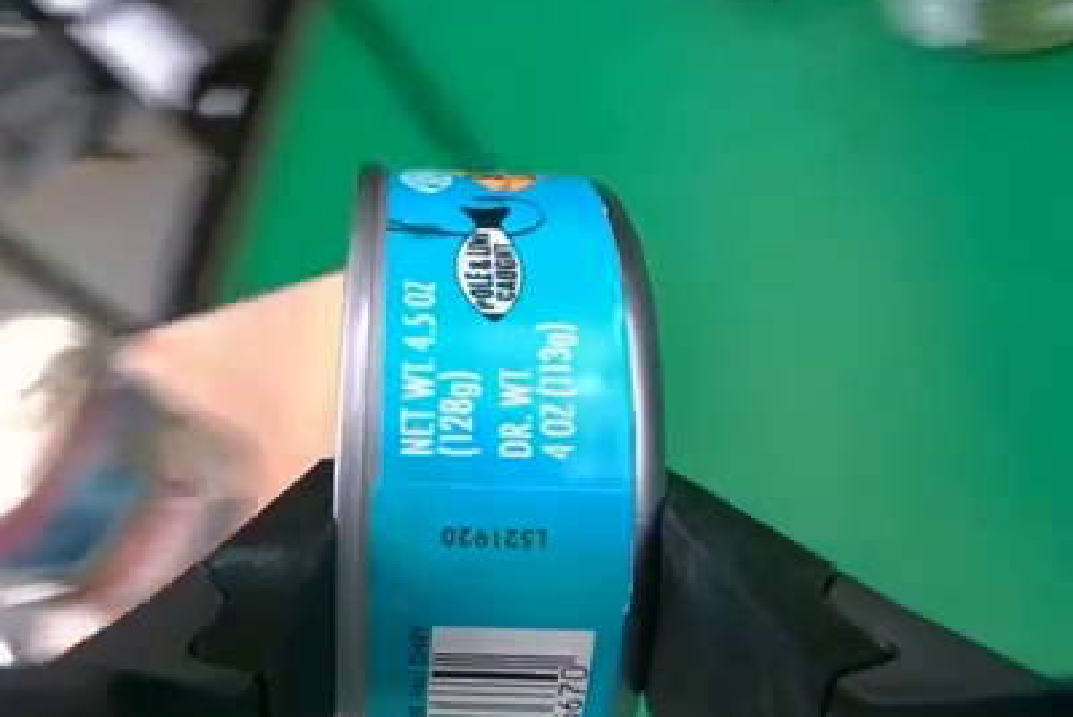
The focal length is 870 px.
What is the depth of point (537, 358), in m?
0.092
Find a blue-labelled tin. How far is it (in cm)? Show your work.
Pixel: (489, 471)
Endpoints: (336, 469), (663, 475)
Size in pixels = √((663 - 336)² + (475 - 469)²) = 327 px
Physical size ≈ 3.4 cm
Depth = focal length · physical size / size in pixels = 870 · 3.4 / 327 = 9.0 cm
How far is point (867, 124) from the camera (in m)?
0.301
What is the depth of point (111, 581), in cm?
27.9
